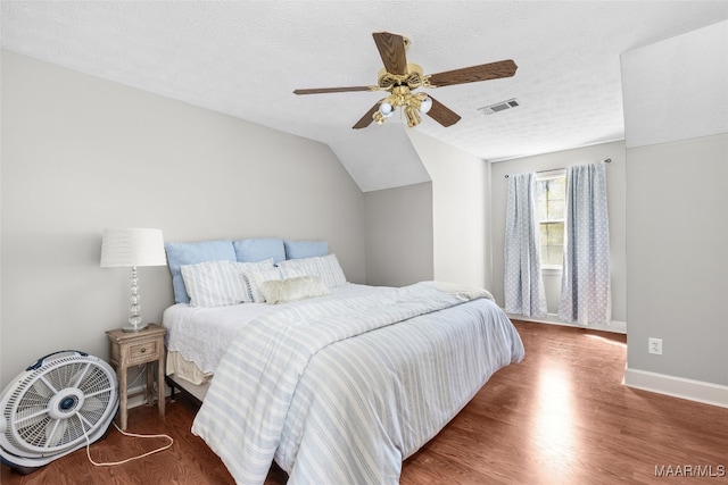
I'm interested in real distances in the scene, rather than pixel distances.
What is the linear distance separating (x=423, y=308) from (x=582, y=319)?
129 inches

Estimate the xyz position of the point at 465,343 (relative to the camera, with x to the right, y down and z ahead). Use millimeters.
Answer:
(647, 643, 2174)

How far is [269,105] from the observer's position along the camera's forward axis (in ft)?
9.78

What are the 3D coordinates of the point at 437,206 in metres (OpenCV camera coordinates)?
(0.88, -0.44, 4.10)

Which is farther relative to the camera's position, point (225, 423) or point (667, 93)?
point (667, 93)

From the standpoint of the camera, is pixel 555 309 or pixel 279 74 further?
pixel 555 309

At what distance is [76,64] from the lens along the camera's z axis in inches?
90.7

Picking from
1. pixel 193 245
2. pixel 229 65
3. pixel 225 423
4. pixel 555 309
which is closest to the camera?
pixel 225 423

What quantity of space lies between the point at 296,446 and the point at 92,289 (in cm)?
201

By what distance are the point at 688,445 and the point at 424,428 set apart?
5.07 ft

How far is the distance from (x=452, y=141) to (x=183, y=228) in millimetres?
3075

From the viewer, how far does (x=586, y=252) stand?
14.1ft

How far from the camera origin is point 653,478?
166 centimetres

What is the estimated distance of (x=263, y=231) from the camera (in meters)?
3.50

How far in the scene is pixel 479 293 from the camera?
2.76m

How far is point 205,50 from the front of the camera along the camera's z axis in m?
2.14

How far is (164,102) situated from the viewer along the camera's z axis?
2.80 metres

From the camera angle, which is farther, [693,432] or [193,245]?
[193,245]

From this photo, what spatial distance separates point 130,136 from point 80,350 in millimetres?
1592

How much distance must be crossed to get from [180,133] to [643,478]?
3784mm

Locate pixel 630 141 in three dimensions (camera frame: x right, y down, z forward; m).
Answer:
(2.07, -0.79, 2.66)

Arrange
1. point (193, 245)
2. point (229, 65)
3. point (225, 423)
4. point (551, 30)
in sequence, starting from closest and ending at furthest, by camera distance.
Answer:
point (225, 423) → point (551, 30) → point (229, 65) → point (193, 245)

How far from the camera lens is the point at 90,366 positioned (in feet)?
6.90
